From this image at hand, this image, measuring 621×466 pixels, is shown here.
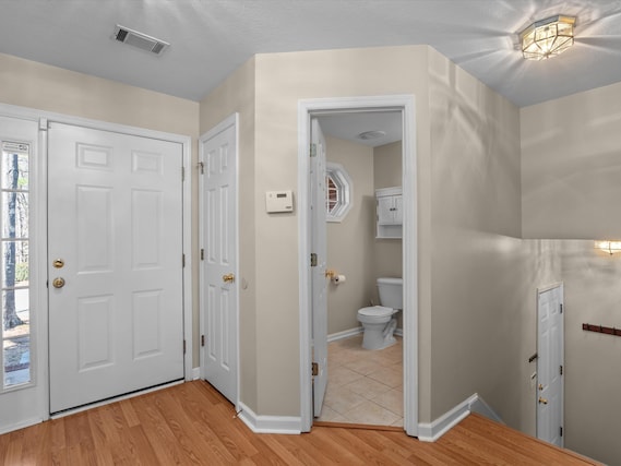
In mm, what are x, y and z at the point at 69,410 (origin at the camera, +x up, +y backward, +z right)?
(-1245, -2334, -1687)

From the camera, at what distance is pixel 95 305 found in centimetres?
245

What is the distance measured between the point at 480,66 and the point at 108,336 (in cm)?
334

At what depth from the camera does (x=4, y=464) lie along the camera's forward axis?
1844 millimetres

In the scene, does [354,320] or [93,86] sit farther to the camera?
[354,320]

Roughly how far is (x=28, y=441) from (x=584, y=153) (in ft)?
15.0

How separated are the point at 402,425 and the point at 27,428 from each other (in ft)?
8.01

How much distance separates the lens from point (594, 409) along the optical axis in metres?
3.51

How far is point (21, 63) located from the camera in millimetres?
2210

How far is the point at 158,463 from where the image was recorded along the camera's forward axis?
1.84 metres

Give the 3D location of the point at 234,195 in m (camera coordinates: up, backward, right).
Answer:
(0.27, -2.38, -0.55)

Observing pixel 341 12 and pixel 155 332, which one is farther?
pixel 155 332

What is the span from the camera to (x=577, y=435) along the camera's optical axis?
3656 mm

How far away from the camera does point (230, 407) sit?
2.40 meters

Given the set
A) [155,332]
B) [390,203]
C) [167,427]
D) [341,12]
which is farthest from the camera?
[390,203]

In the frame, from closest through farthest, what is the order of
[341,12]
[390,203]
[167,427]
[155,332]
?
[341,12], [167,427], [155,332], [390,203]

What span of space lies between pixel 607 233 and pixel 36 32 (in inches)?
169

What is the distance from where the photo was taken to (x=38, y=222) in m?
2.25

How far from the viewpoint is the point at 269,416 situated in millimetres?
2122

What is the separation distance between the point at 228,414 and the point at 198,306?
3.11ft

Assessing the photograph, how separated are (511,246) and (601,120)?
1.22 meters

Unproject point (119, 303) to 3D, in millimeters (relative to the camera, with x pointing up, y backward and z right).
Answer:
(-541, -2541, -1456)

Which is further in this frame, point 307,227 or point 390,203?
point 390,203
